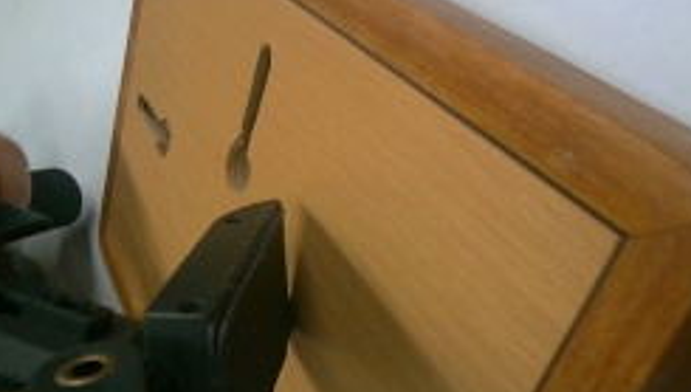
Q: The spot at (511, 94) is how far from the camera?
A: 7.4 cm.
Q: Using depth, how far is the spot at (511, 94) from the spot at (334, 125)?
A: 3.4 cm.
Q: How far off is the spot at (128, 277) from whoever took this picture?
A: 20.7 cm.
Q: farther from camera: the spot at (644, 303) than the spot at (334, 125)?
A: Nope.
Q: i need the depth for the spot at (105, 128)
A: 28.6 cm.
